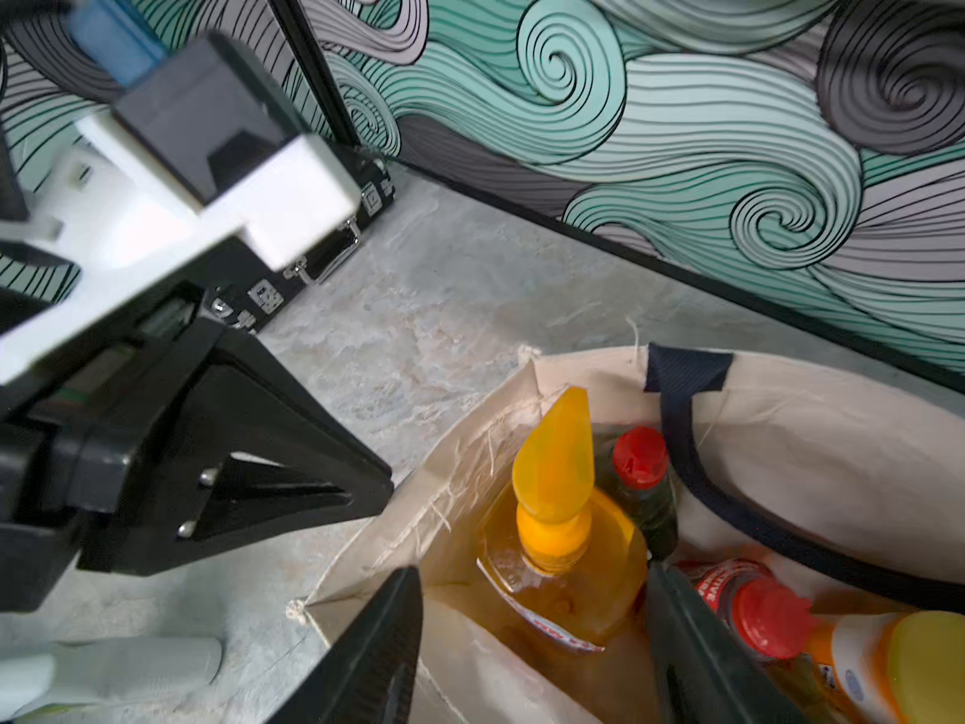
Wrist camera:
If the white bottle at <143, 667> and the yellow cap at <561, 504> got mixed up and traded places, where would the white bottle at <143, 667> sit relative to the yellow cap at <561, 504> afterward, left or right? right
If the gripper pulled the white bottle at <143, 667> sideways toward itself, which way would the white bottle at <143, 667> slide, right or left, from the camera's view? right
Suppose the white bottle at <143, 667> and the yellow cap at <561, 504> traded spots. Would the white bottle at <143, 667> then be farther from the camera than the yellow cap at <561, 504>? no
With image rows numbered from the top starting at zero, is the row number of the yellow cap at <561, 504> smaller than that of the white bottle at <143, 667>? yes
